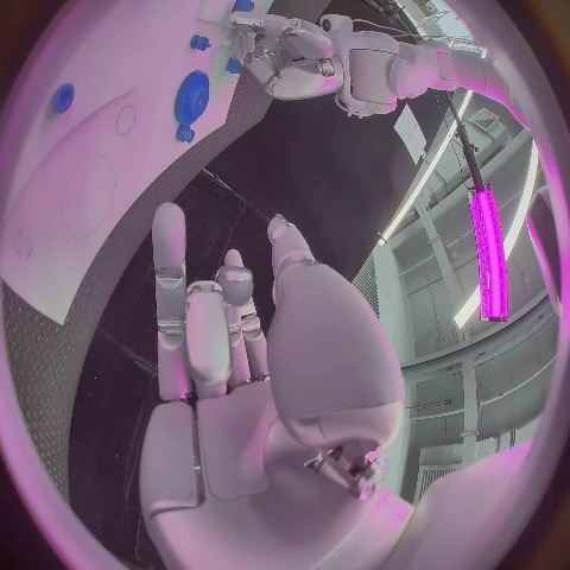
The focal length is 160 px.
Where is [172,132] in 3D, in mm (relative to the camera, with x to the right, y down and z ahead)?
(-138, -158, 142)

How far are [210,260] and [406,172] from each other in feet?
4.224

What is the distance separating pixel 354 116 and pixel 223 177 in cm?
82.2

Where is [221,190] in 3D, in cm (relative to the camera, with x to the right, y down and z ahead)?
(-34.5, -45.1, 85.5)

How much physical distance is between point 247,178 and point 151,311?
0.750 metres

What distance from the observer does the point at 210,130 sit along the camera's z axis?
237 millimetres

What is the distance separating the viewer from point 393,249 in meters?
2.660

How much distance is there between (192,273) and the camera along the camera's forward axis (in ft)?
2.280

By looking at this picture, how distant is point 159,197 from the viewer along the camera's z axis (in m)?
0.197

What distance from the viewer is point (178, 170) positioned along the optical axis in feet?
0.696

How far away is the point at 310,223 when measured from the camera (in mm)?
959

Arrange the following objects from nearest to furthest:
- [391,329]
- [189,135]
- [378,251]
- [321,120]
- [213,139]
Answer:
[189,135], [213,139], [321,120], [391,329], [378,251]

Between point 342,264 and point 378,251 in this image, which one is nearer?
point 342,264

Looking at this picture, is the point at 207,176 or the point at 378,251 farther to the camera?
the point at 378,251

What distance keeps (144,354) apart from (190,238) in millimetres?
489

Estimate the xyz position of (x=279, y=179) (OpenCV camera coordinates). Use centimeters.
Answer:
(0.2, -48.5, 84.6)

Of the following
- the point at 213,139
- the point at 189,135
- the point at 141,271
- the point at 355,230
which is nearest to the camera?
the point at 189,135

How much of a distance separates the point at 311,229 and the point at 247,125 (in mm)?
642

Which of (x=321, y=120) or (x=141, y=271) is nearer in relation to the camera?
(x=141, y=271)

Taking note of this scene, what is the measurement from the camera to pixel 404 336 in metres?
1.940

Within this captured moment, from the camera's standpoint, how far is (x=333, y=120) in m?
0.675

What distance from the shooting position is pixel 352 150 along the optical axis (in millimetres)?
743

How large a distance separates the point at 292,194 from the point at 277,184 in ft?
0.331
